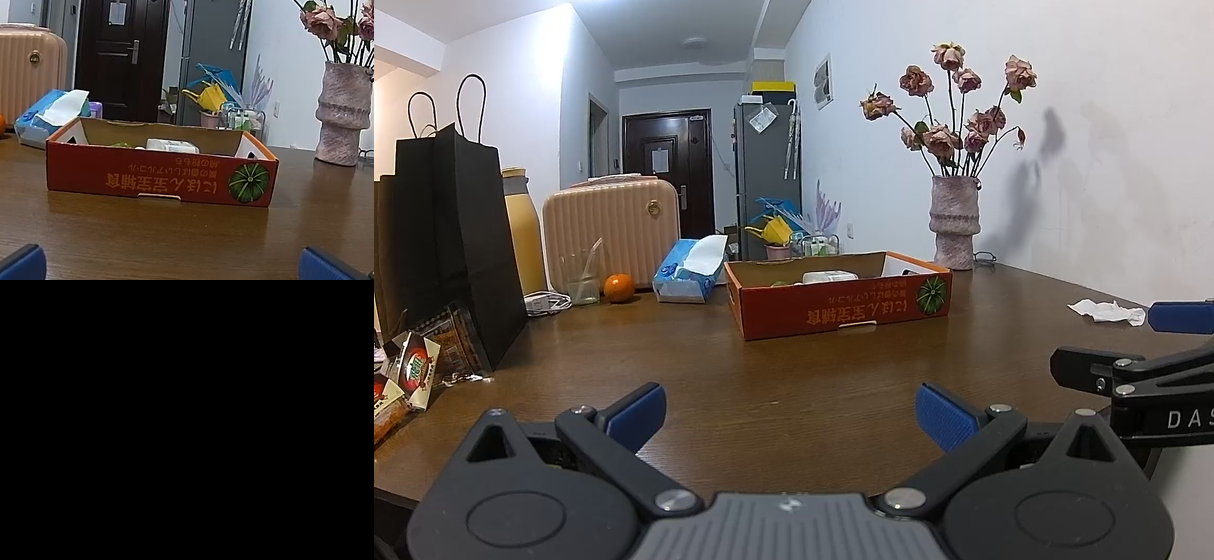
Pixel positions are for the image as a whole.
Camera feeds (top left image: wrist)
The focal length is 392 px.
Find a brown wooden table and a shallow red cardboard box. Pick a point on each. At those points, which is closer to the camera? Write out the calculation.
Brown wooden table: at (146, 240), depth ≈ 42.7 cm
Shallow red cardboard box: at (163, 180), depth ≈ 53.7 cm
Compare the depths: 42.7 < 53.7
Closer to the camera: brown wooden table
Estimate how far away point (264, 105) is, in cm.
254.6
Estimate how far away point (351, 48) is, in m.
0.806
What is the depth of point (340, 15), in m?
1.355
